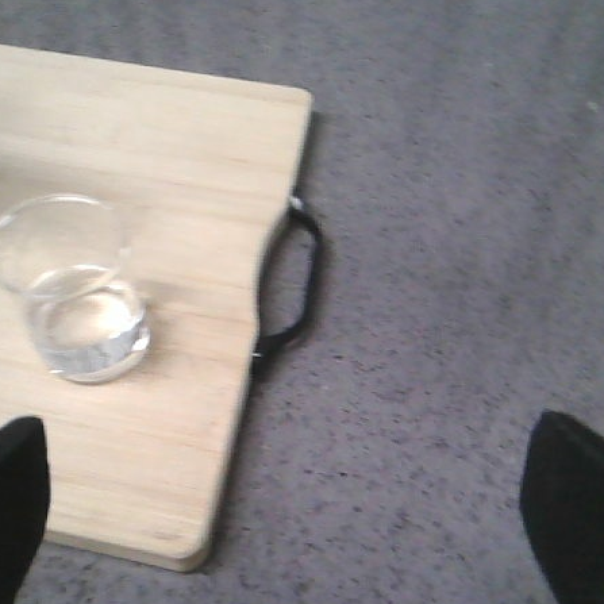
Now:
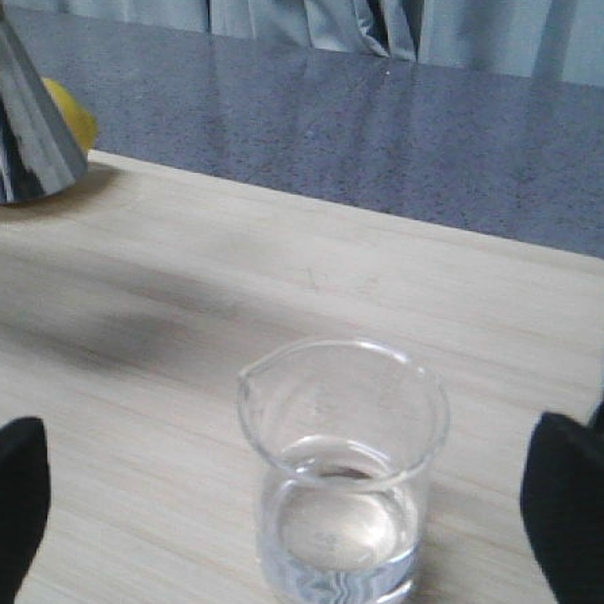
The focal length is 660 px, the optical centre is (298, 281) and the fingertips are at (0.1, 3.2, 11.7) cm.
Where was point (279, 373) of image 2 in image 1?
[12, 227]
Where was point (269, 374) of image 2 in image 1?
[9, 230]
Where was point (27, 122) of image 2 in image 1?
out of view
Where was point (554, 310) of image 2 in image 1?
[261, 138]
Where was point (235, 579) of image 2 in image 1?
[25, 368]
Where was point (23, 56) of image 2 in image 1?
out of view
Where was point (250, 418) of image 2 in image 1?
out of view
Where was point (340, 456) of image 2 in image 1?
[77, 277]
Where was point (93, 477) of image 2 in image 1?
out of view
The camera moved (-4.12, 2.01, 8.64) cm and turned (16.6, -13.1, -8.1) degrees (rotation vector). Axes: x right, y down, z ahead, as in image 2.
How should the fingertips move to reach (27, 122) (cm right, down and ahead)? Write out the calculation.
Match in image 1: out of view, so can't triangulate
Depth ≈ 26.1 cm
Right of the camera = (x - centre x) × depth / focal length = (27 - 298) × 26.1 / 660 = -10.7 cm
Down from the camera = (y - centre y) × depth / focal length = (122 - 281) × 26.1 / 660 = -6.3 cm
From the fingertips = (right, down, depth) - fingertips = (-10.7, -6.3, 26.1) - (0.1, 3.2, 11.7) = (-10.8, -9.5, 14.4) cm
Would the fingertips close on that exact spot? no
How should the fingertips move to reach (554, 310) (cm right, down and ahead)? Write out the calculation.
Match in image 1: (261, 138)
Lens distortion: small
Corrected for the turn = (261, 138) rotated by (-16.6, 13.1, 8.1) degrees = (420, 338)
Parallax in x = 420 - 554 = -134 px
Pixels from centre = 420 - 298 = 122 px
Depth = (focal length × move right - pixels from centre × move ahead) / parallax = (660 × (-4.12) - 122 × 8.64) / (-134) = (-2719.2 - 1054.08) / (-134) = -3773.28 / (-134) = 28.2 cm
Right of the camera = (x - centre x) × depth / focal length = (554 - 298) × 28.2 / 660 = 10.9 cm
Down from the camera = (y - centre y) × depth / focal length = (310 - 281) × 28.2 / 660 = 1.2 cm
From the fingertips = (right, down, depth) - fingertips = (10.9, 1.2, 28.2) - (0.1, 3.2, 11.7) = (10.8, -2.0, 16.5) cm
Would the fingertips close on that exact spot? no
